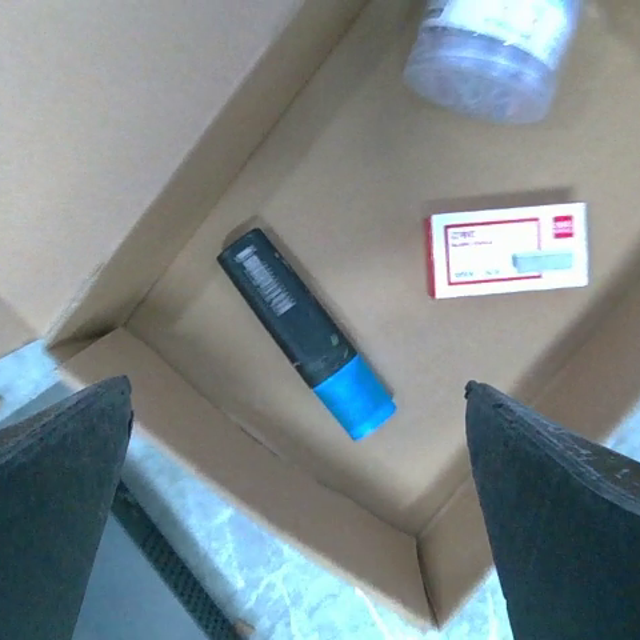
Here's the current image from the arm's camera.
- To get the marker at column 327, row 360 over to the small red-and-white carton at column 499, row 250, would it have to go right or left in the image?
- right
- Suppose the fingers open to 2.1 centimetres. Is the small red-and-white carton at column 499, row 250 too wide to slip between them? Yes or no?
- yes
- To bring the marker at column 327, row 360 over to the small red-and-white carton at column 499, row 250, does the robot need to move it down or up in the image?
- up
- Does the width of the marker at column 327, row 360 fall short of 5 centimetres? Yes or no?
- yes
